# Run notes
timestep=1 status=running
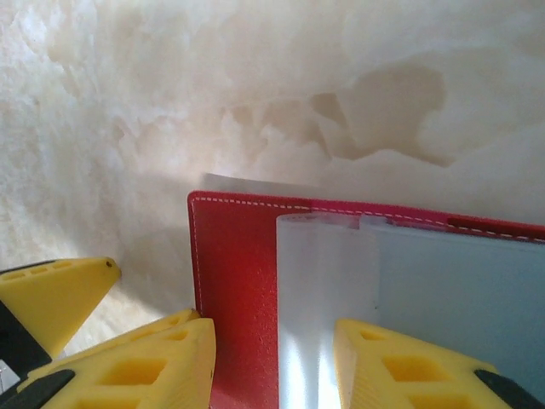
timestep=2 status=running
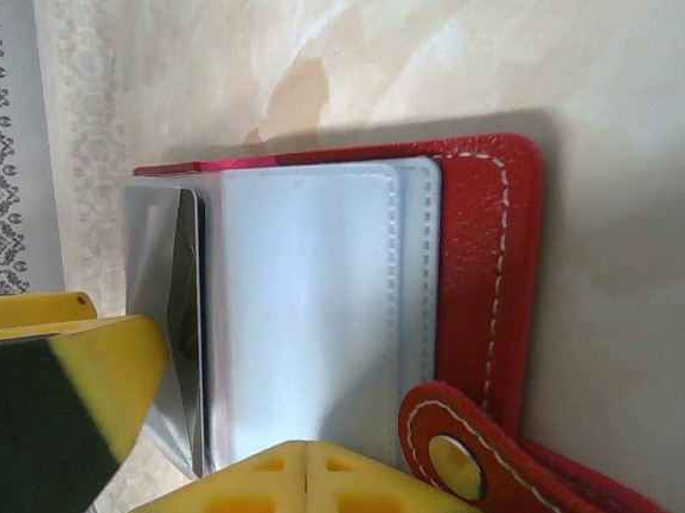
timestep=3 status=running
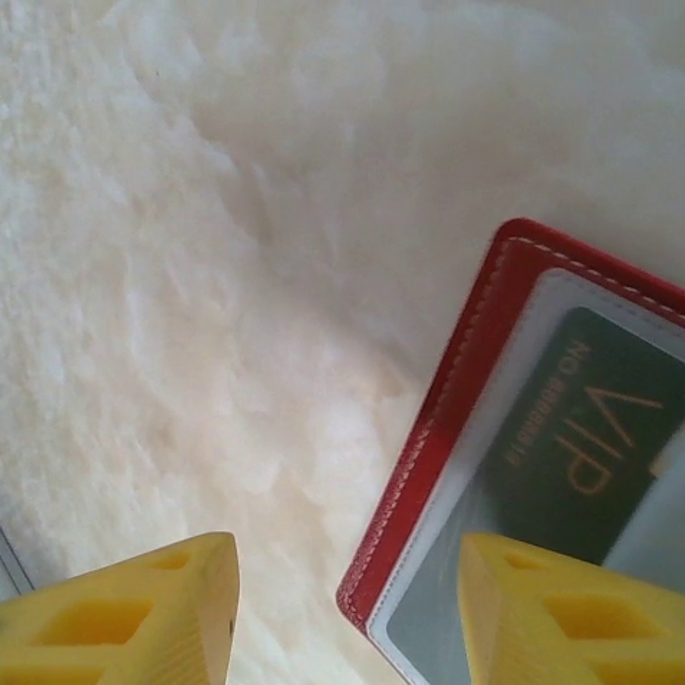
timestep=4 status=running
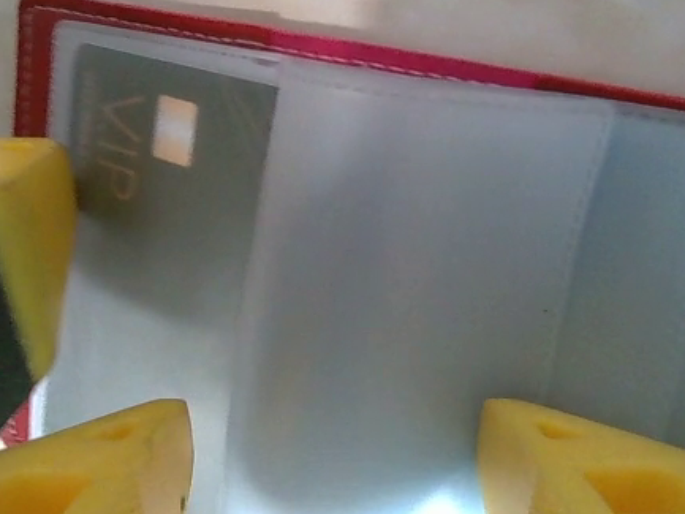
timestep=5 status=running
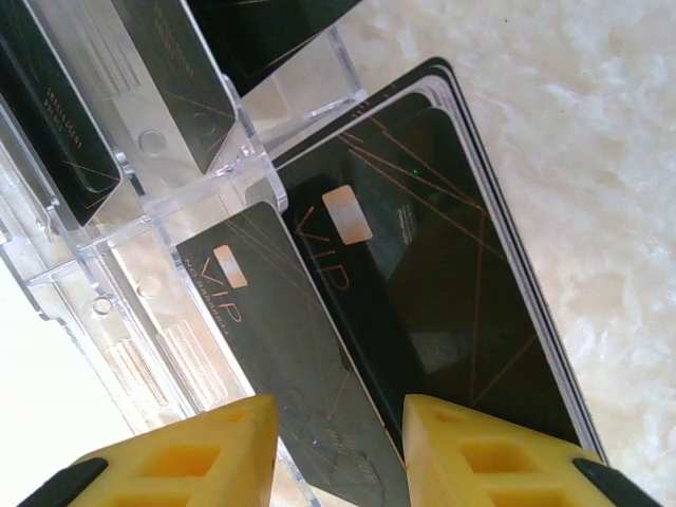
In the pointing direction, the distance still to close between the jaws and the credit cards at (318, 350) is 0.8 cm.
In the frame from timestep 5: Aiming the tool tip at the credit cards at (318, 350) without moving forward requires 0.5 cm to the left and 1.2 cm up.
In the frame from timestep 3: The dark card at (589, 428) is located 4.5 cm from the end effector's fingertips.
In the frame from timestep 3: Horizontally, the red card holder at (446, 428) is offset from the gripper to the right.
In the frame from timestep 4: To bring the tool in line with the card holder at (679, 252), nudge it right.
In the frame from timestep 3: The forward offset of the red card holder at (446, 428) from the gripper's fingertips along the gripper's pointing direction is 2.6 cm.
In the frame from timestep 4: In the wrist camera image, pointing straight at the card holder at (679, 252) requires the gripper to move up.
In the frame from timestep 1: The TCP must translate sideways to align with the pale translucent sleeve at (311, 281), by 1.4 cm to the right.
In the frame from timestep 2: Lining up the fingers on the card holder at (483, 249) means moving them 2.4 cm to the right and 4.9 cm up.
